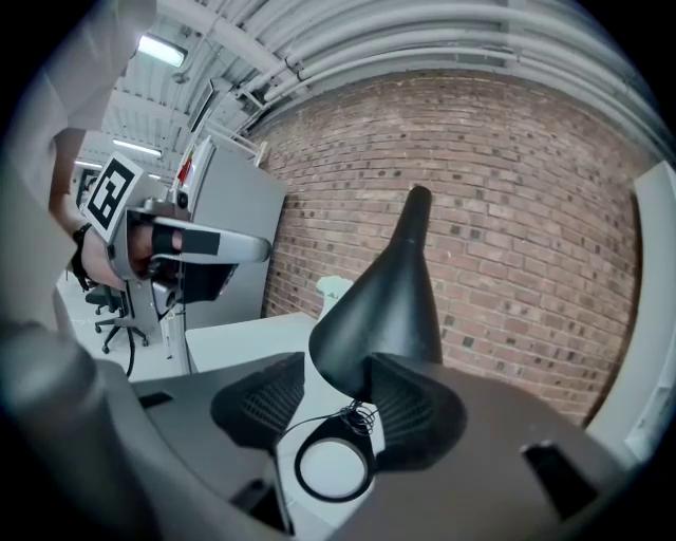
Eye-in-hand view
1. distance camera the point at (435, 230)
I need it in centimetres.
58.2 centimetres
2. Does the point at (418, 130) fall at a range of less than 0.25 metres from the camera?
no
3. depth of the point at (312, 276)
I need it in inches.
35.1 inches
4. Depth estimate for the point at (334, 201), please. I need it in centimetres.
83.8 centimetres
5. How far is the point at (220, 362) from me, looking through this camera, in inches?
14.8 inches
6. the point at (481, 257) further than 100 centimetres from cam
no
